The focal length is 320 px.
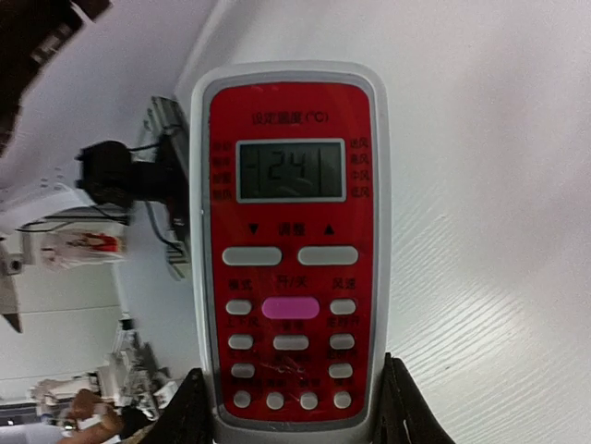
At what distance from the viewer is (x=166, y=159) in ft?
1.626

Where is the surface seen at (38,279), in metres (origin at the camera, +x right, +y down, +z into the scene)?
(-1.300, 0.296, 1.275)

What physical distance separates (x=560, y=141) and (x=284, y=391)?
20.2cm

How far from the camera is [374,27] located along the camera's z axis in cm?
23.7

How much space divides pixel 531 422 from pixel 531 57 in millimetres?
243

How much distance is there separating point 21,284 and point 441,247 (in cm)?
181.7

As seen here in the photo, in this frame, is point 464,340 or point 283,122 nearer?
point 283,122

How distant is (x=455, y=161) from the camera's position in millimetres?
195

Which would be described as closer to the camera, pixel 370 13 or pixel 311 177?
pixel 311 177

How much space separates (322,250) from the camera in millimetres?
78

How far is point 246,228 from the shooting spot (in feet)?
0.256

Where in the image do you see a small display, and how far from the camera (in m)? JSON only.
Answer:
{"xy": [291, 171], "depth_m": 0.077}

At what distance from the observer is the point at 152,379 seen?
0.611 m

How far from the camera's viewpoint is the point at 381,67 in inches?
9.28

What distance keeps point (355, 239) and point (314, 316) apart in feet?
0.073

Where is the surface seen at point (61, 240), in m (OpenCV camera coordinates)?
(-0.539, 0.043, 0.620)

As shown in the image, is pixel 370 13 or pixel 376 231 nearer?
pixel 376 231

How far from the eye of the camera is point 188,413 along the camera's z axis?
0.228 feet
